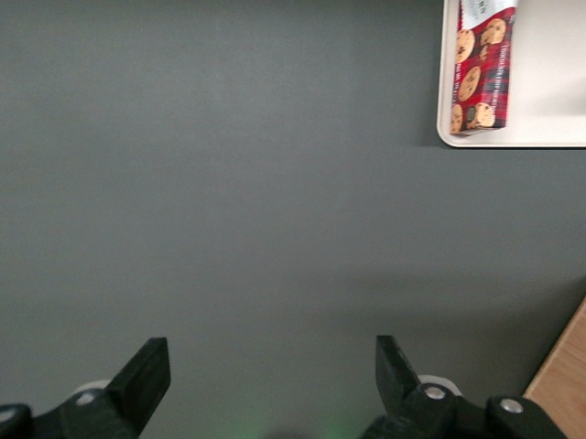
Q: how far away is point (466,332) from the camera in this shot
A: Roughly 23.6 inches.
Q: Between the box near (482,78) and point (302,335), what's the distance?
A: About 19.0 inches apart.
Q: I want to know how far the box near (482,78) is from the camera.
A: Roughly 18.7 inches.
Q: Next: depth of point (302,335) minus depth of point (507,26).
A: Roughly 7.0 inches farther from the camera.
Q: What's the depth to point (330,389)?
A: 25.0 inches from the camera.
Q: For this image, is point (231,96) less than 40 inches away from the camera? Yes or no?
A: yes
